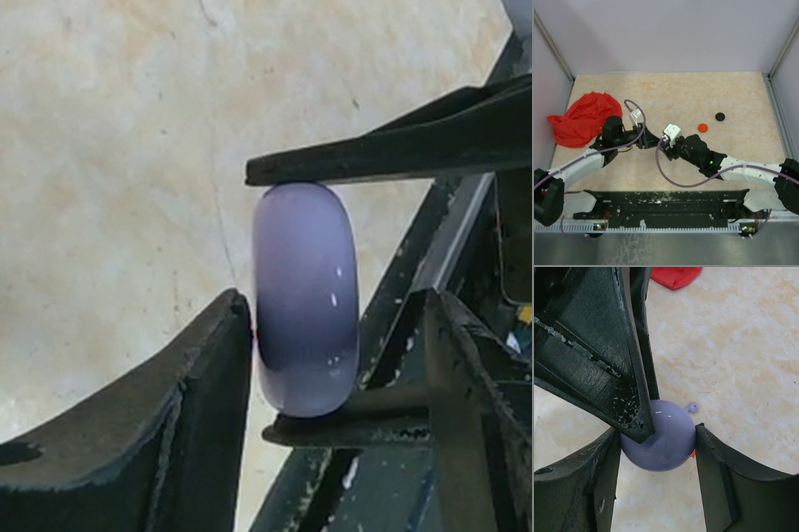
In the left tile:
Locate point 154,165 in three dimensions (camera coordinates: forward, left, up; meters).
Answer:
(0.340, 0.049, 0.045)

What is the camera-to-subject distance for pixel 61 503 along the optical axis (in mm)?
58

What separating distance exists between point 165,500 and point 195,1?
32.5 centimetres

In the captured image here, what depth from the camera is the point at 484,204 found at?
1.829ft

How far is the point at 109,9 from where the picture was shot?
333 millimetres

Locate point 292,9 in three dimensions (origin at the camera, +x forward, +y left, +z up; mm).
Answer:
(429, -15, 148)

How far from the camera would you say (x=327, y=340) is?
0.144m

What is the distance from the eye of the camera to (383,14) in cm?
50.3

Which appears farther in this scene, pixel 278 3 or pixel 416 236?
pixel 416 236

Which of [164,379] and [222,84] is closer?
[164,379]

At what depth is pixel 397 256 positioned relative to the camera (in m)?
0.478

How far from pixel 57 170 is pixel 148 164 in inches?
1.79

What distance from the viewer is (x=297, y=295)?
14.3 centimetres

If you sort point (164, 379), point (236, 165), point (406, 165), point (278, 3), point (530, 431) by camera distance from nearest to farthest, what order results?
point (530, 431), point (164, 379), point (406, 165), point (236, 165), point (278, 3)

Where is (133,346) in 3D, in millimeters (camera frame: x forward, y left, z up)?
(318, 53, -32)

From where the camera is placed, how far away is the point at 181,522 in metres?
0.097

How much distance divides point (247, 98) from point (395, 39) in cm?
16.8

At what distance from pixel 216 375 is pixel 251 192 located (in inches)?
10.56

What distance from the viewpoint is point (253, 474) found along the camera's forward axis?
0.355 meters

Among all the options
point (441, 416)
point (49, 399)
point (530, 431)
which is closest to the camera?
point (530, 431)

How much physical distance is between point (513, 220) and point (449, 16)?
1.403 feet

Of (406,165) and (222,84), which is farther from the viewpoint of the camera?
(222,84)

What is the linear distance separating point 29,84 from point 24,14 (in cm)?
2.9
